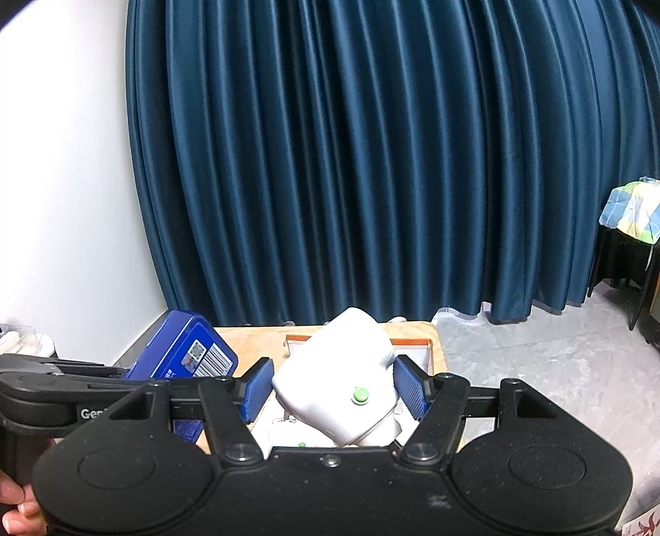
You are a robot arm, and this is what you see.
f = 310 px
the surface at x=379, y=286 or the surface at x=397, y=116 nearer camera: the surface at x=397, y=116
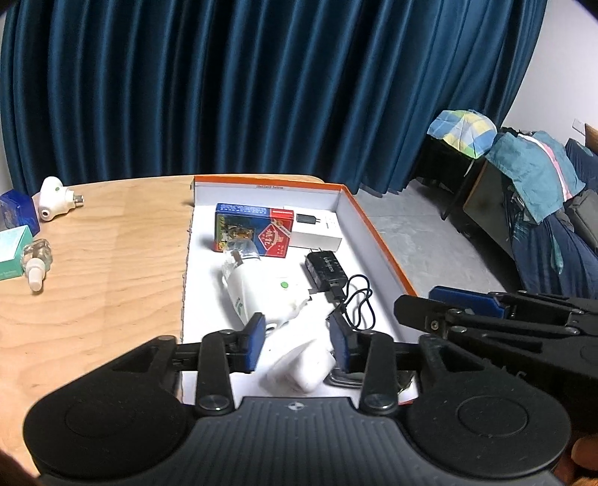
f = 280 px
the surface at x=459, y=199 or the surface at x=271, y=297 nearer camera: the surface at x=271, y=297
